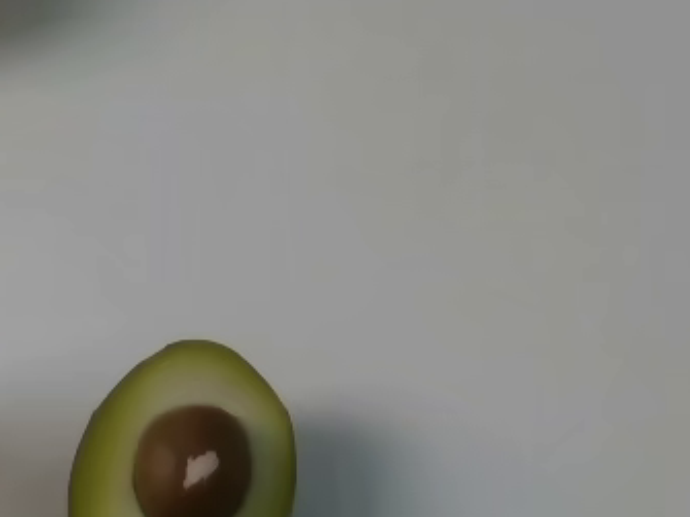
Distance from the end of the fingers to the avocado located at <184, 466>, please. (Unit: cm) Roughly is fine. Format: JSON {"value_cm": 24}
